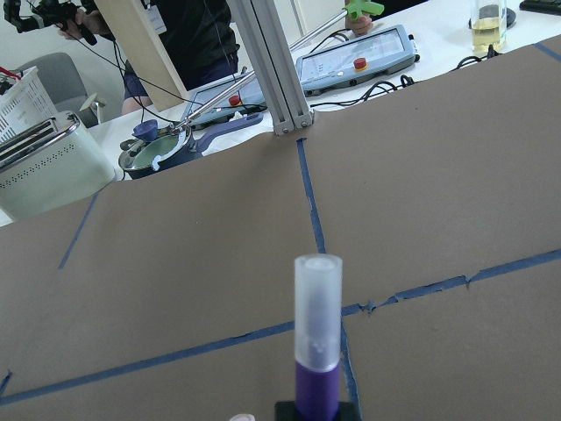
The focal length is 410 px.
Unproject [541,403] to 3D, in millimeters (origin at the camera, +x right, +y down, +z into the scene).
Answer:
(182, 137, 283)

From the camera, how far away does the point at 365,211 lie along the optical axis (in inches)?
19.25

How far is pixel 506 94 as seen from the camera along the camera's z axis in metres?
0.570

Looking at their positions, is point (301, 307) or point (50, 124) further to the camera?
point (50, 124)

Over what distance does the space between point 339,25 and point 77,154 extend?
0.829 metres

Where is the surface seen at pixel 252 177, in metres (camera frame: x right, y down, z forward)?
(-0.046, -0.049, 0.630)

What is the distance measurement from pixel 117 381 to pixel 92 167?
62.1 centimetres

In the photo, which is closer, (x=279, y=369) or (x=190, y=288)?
(x=279, y=369)

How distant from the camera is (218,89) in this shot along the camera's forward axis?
3.923 ft

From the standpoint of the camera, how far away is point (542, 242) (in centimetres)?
37.7

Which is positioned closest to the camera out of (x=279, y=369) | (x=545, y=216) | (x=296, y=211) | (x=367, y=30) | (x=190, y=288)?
(x=279, y=369)

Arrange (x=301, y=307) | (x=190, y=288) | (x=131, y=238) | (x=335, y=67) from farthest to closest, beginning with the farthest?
(x=335, y=67)
(x=131, y=238)
(x=190, y=288)
(x=301, y=307)

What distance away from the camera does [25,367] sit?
19.18 inches

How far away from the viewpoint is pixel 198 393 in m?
0.382

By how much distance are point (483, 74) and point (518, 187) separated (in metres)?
0.271

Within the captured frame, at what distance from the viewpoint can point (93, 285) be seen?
1.847 feet

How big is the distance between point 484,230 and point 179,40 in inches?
47.46

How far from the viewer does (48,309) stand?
1.828 ft

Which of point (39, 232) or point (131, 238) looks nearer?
point (131, 238)

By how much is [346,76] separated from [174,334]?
732 mm

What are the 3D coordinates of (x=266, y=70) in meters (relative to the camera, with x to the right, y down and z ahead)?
(-0.022, -0.210, 0.614)

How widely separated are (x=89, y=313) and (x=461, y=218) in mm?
464

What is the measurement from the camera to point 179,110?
4.042 ft
